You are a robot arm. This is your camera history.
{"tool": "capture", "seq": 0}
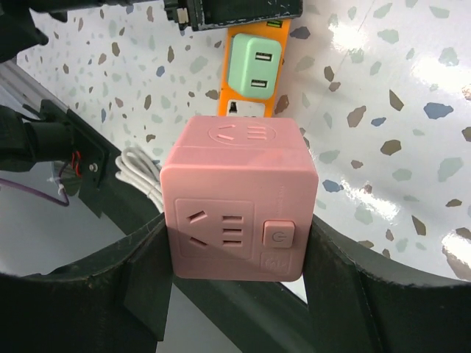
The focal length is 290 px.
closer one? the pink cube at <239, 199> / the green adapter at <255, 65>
the pink cube
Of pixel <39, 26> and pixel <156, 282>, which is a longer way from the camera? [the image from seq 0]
pixel <39, 26>
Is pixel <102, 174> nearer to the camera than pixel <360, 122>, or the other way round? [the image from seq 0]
pixel <360, 122>
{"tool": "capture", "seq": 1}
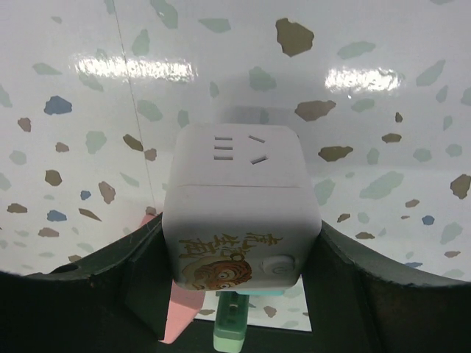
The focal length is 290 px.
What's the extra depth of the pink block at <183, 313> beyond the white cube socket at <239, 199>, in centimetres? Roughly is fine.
8 cm
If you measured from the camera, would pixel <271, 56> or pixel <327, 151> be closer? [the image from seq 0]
pixel <271, 56>
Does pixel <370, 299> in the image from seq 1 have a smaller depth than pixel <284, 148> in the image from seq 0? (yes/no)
yes
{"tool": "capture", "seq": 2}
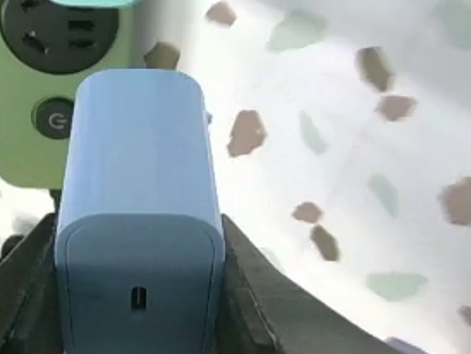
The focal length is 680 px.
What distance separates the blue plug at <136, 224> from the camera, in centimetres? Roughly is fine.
11 cm
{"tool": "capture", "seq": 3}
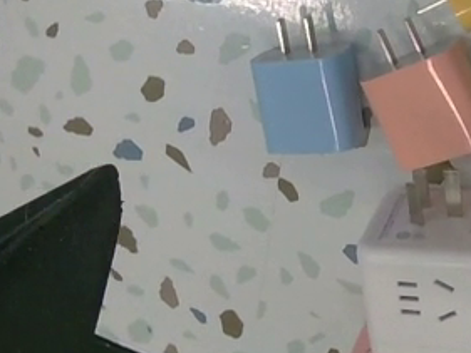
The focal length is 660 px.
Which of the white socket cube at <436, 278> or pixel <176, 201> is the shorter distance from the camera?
the white socket cube at <436, 278>
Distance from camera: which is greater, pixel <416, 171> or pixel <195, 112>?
pixel <195, 112>
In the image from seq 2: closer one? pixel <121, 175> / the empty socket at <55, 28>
pixel <121, 175>
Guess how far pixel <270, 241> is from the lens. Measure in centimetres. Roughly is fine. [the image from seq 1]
10 cm
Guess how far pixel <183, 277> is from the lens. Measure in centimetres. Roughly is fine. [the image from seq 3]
38 cm
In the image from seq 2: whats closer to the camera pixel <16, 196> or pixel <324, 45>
pixel <324, 45>
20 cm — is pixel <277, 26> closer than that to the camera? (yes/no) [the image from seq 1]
yes
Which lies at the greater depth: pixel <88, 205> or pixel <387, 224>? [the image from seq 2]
pixel <387, 224>
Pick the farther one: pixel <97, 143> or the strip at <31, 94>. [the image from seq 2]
the strip at <31, 94>
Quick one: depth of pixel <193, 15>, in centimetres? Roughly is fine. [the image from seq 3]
31 cm
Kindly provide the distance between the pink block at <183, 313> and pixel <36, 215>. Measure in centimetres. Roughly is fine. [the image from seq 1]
15 cm
